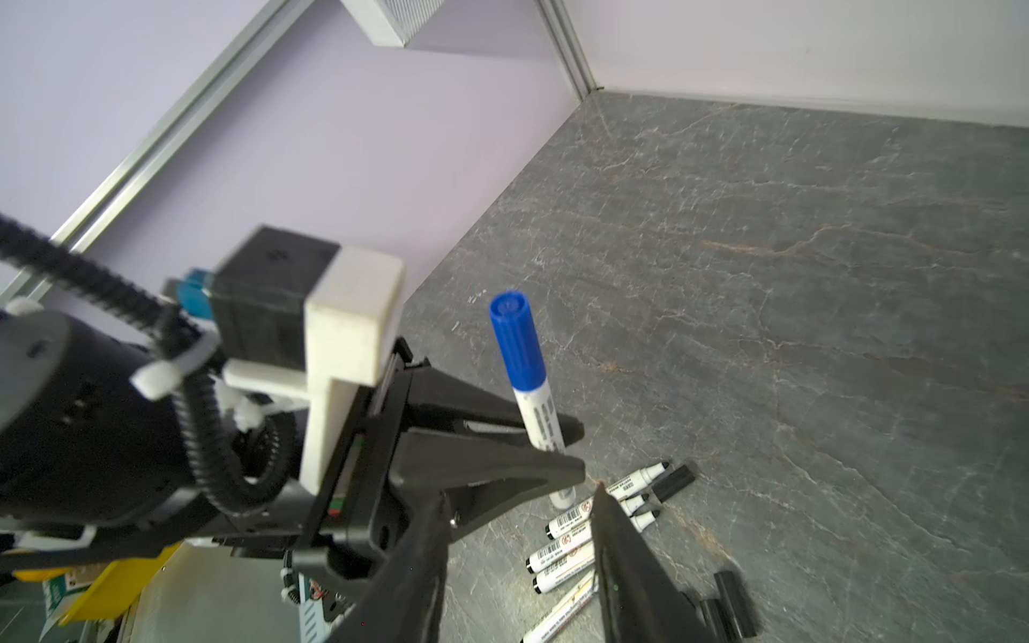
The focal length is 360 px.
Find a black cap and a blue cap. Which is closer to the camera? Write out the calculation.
Black cap: pixel (677, 480), depth ≈ 29.8 cm
Blue cap: pixel (509, 309), depth ≈ 11.0 cm
Compare the depths: 11.0 < 29.8
Closer to the camera: blue cap
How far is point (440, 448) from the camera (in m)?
0.147
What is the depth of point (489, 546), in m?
0.368
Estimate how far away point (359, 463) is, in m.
0.144
